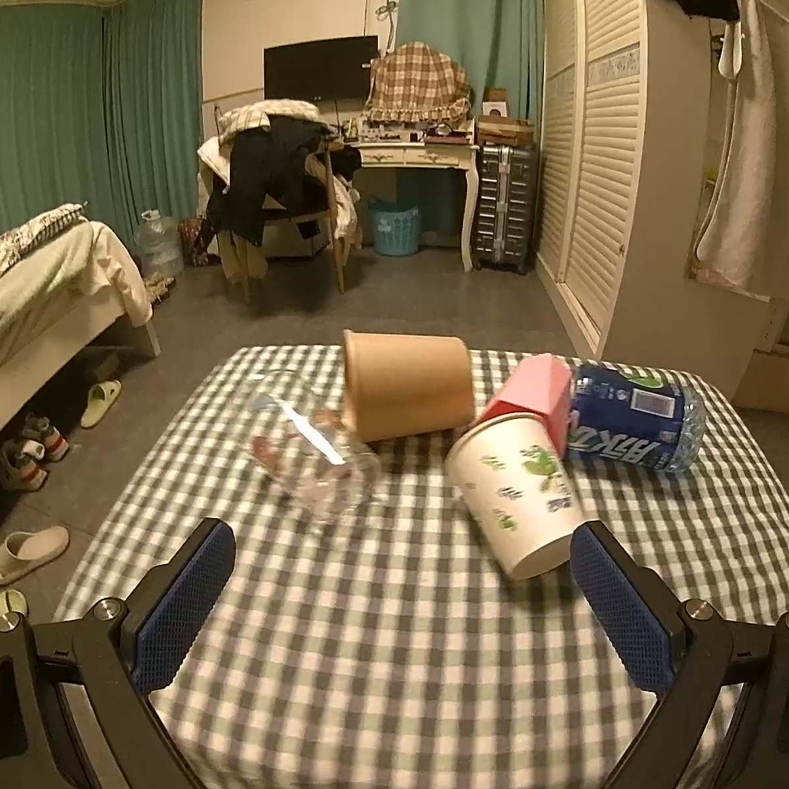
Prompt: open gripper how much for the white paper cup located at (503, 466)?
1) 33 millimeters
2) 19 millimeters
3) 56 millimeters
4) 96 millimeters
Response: 3

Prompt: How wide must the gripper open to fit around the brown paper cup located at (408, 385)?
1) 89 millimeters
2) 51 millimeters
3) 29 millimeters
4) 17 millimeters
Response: 1

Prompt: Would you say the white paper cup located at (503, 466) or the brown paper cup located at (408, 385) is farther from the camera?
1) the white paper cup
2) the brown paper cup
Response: 2

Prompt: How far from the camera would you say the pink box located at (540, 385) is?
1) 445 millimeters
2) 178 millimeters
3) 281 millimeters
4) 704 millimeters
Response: 3

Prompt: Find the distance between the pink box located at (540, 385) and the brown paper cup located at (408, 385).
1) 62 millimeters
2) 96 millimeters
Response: 2

